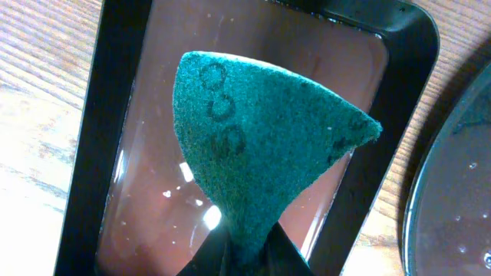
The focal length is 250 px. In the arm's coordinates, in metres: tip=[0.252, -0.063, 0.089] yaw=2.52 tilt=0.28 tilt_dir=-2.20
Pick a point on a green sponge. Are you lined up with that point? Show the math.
Green sponge: at (266, 129)
Spot straight below the gripper: (244, 226)
Offset right in the image ≈ 0.005 m
Offset up in the image ≈ 0.041 m
Image right, in the arm's axes = (cos(yaw), sin(yaw)) = (cos(2.52), sin(2.52)) = (-0.813, 0.582)
Image up, in the arm's axes = (-sin(yaw), cos(yaw)) = (-0.582, -0.813)
Move = offset right × image right + offset up × image up = 0.005 × (-0.813, 0.582) + 0.041 × (-0.582, -0.813) = (-0.028, -0.030) m
Target = tip + move = (0.252, -0.063) + (-0.028, -0.030) = (0.224, -0.093) m
Length of the move = √((-0.028)² + (-0.030)²) = 0.041 m
Lined up (within 0.02 m)? 0.041 ≥ 0.02, so no
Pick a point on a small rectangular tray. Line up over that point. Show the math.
Small rectangular tray: at (394, 19)
Spot straight below the gripper: (244, 226)
Offset right in the image ≈ 0.091 m
Offset up in the image ≈ 0.097 m
Image right, in the arm's axes = (cos(yaw), sin(yaw)) = (cos(2.52), sin(2.52)) = (-0.813, 0.582)
Image up, in the arm's axes = (-sin(yaw), cos(yaw)) = (-0.582, -0.813)
Move = offset right × image right + offset up × image up = 0.091 × (-0.813, 0.582) + 0.097 × (-0.582, -0.813) = (-0.130, -0.026) m
Target = tip + move = (0.252, -0.063) + (-0.130, -0.026) = (0.122, -0.089) m
Length of the move = √((-0.130)² + (-0.026)²) = 0.133 m
Already lined up (within 0.02 m)? 0.133 ≥ 0.02, so no
